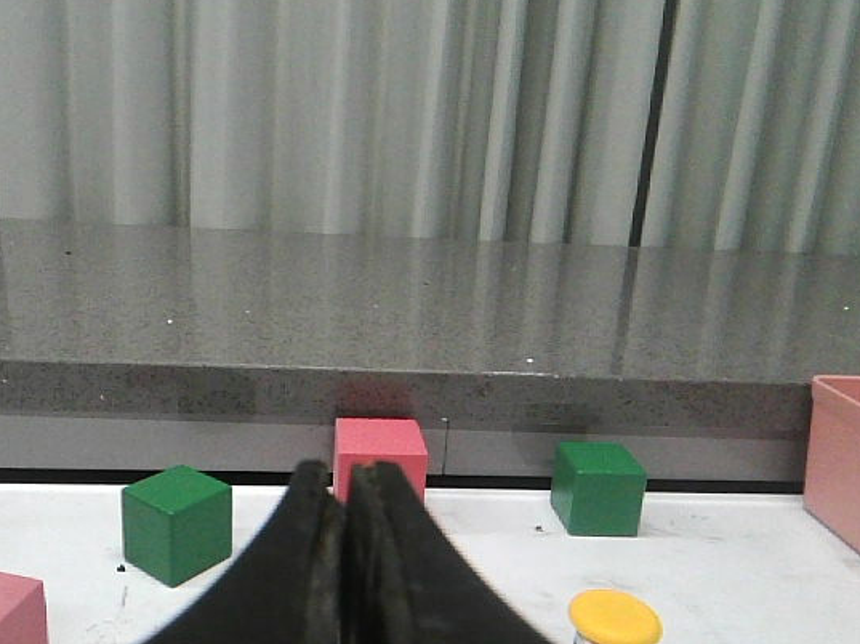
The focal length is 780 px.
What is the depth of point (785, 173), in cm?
122.0
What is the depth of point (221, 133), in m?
1.127
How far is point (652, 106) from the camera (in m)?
1.172
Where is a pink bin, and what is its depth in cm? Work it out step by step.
Position in the image: (838, 450)
Opposite edges: (835, 377), (835, 532)
Size in pixels = 532 - 377 = 155 px
Actual size ≈ 11.1 cm
Distance from the camera = focal length · actual size / size in pixels = 780 · 11.1 / 155 = 55.9 cm
